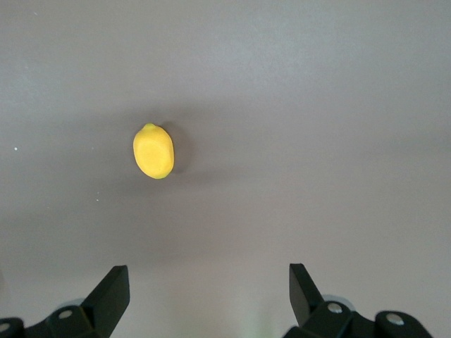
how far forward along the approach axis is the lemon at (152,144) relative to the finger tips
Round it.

26 cm

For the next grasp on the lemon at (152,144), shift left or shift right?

Left

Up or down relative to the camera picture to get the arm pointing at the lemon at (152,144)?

Up

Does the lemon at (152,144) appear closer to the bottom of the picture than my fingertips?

No

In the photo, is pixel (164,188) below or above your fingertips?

Above

